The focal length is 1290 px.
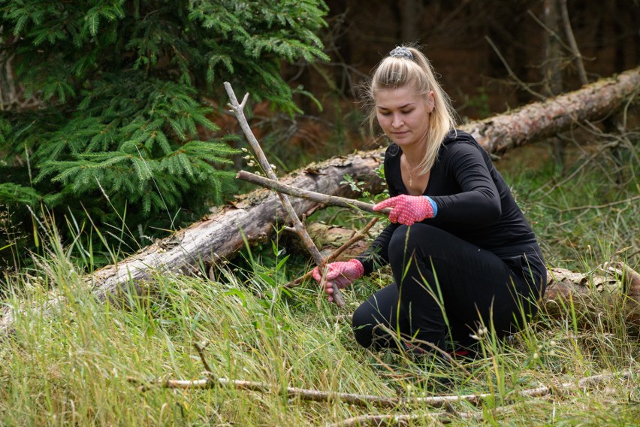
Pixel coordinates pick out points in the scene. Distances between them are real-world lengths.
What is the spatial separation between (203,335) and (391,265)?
796 millimetres

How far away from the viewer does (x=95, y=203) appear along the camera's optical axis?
7.17m

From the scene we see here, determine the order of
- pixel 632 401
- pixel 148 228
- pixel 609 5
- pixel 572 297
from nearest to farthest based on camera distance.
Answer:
pixel 632 401
pixel 572 297
pixel 148 228
pixel 609 5

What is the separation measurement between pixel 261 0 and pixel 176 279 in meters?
2.79

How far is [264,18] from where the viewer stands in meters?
7.87

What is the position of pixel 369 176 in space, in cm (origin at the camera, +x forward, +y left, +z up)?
(847, -33, 24)

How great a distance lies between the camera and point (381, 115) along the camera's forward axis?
17.7 feet

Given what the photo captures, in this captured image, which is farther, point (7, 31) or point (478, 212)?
point (7, 31)

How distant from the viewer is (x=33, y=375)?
4395mm

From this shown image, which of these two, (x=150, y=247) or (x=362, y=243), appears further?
(x=362, y=243)

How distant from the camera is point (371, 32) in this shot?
822 inches

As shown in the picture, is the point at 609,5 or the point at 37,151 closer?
the point at 37,151

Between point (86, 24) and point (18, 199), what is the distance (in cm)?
100

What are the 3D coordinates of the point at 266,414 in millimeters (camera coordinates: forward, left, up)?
(4211, 175, -656)

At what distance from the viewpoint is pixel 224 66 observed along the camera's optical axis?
7.92 m

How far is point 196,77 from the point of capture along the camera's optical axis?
814 centimetres

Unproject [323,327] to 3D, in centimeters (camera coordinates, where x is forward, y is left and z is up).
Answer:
(559, -1, -49)

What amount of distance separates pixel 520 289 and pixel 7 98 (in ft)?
19.6

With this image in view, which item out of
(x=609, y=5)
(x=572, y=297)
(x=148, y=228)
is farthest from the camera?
(x=609, y=5)

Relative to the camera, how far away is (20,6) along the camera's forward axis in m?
7.07

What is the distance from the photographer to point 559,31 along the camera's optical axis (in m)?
12.9

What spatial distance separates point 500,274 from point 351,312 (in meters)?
1.10

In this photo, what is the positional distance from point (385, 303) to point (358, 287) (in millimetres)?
1268
